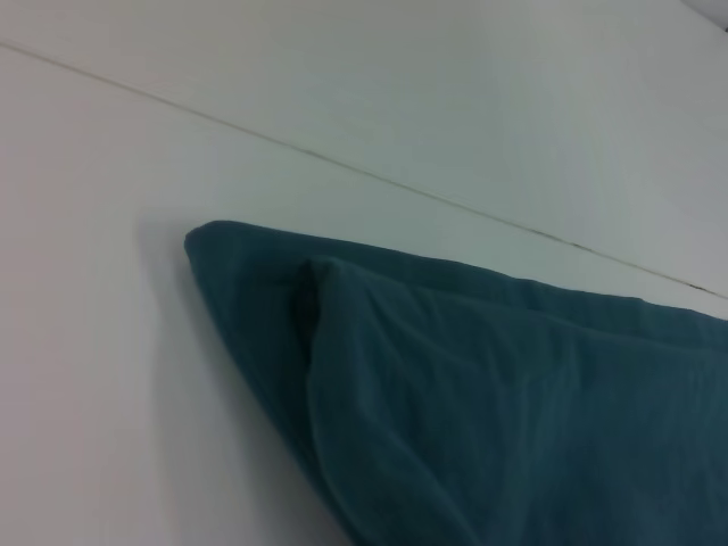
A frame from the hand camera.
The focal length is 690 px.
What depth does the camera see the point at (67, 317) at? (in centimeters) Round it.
Approximately 21 cm.
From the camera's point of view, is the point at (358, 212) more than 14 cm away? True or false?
True
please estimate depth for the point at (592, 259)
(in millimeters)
The point at (592, 259) sits about 397 mm away.
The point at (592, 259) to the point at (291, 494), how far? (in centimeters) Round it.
Estimated: 25 cm.
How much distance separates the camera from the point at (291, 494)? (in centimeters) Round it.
About 21 cm.
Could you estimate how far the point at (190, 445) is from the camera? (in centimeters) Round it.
Maybe 20 cm.
